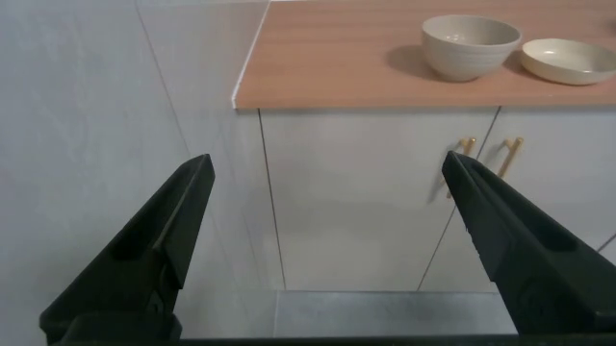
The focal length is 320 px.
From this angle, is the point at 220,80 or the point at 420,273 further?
the point at 420,273

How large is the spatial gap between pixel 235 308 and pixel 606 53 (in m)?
0.774

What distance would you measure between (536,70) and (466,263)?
1.762 feet

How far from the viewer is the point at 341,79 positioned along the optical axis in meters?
0.503

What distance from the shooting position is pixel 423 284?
3.099 ft

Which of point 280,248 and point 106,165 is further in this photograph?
point 280,248

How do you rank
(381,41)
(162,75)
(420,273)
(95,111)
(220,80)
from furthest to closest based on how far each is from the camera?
(420,273)
(381,41)
(220,80)
(162,75)
(95,111)

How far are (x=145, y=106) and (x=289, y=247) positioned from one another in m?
0.616

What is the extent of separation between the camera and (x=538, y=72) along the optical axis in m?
0.523

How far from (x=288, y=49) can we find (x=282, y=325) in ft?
2.672

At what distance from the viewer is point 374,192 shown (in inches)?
25.14

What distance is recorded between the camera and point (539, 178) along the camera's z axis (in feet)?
2.011

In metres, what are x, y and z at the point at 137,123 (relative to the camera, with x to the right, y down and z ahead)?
(-0.112, -0.035, 0.205)

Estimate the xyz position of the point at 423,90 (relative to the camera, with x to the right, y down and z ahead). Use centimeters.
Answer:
(18.1, -13.3, 48.1)

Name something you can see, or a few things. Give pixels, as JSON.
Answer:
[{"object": "bowl", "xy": [471, 43]}]

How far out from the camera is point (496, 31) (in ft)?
1.746

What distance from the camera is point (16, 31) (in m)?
0.127

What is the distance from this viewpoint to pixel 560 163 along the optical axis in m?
0.586
